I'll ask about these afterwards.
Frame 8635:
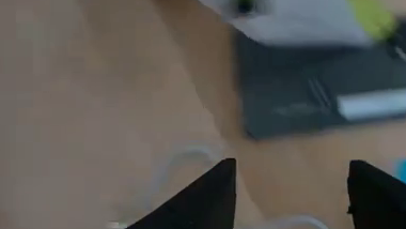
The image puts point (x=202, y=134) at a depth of 22.4 cm.
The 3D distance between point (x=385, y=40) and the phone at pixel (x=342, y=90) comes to 4.9 cm.
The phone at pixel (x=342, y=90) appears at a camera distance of 21.9 cm.
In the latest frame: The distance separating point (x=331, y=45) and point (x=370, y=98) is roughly 4.4 cm.
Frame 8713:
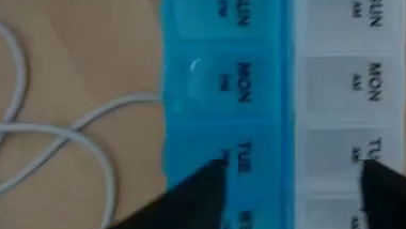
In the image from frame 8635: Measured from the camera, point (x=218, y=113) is 22.6 cm away.
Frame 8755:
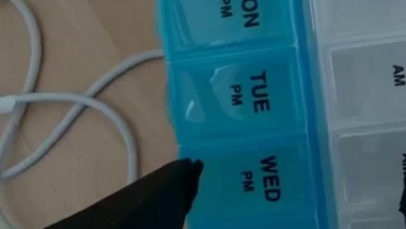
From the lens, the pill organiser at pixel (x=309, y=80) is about 9.9 cm away.
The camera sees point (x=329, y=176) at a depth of 10.0 cm.
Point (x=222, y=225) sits 10.8 cm from the camera.
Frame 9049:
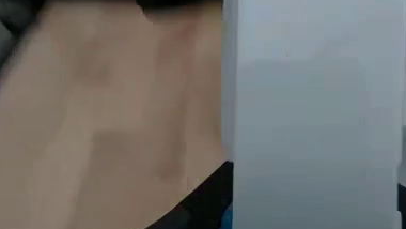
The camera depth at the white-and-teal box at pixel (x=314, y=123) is 6.1 cm.
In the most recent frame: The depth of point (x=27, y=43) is 45.1 cm.
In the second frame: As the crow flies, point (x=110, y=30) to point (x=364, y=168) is 12.4 cm.
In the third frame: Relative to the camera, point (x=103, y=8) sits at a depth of 13.9 cm.
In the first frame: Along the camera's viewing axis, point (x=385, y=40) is 22.4 cm out.
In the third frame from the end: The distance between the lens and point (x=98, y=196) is 17.1 cm.
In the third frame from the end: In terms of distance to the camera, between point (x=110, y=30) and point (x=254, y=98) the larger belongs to point (x=110, y=30).
